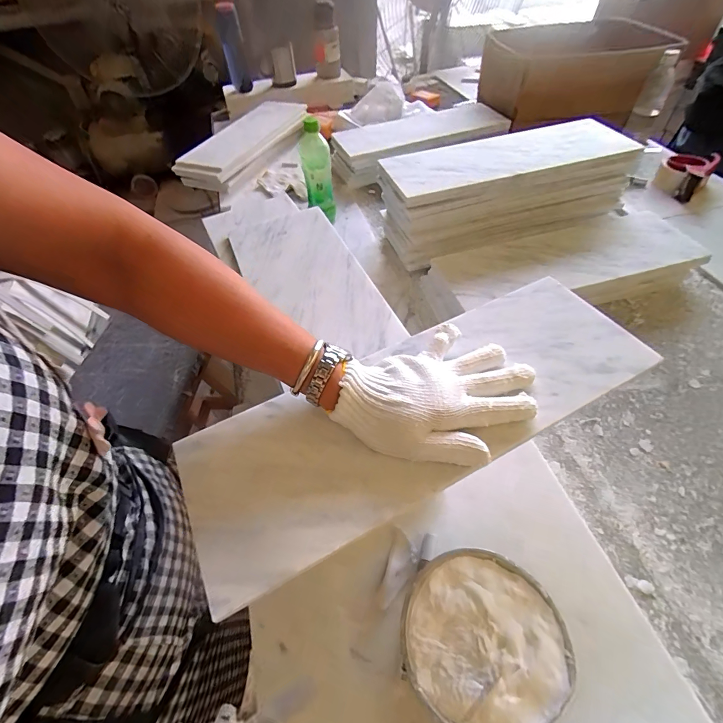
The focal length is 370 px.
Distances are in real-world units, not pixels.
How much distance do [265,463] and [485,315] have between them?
0.918 ft

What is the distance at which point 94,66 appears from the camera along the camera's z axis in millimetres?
2021

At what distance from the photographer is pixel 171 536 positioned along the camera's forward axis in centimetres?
39.2

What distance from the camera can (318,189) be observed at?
80.1 cm

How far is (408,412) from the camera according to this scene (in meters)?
0.303

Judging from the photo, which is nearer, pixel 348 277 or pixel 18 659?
pixel 18 659

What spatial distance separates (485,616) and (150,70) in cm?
274.4

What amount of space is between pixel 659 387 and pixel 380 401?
0.502m

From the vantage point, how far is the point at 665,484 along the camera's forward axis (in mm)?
477

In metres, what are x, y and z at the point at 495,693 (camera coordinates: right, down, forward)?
(0.114, 0.284, 0.322)

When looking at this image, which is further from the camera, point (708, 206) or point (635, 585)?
point (708, 206)

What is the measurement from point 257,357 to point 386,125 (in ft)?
3.257

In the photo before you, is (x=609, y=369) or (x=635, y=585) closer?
(x=609, y=369)

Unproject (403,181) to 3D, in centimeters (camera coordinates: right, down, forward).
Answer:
(7.1, -30.7, 64.0)

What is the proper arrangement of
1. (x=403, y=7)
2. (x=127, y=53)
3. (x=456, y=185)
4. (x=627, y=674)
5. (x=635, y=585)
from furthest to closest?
1. (x=127, y=53)
2. (x=403, y=7)
3. (x=456, y=185)
4. (x=635, y=585)
5. (x=627, y=674)

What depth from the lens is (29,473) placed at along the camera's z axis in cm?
19.7

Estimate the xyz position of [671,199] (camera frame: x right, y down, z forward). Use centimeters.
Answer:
(70.4, -36.9, 85.5)

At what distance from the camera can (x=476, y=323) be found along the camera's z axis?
0.415 metres

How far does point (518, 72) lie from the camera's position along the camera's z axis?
976mm

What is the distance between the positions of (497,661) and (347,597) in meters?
0.155

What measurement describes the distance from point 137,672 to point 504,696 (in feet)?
1.051

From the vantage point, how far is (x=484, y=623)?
35.2cm

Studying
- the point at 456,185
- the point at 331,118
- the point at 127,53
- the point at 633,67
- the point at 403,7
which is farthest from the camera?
the point at 127,53
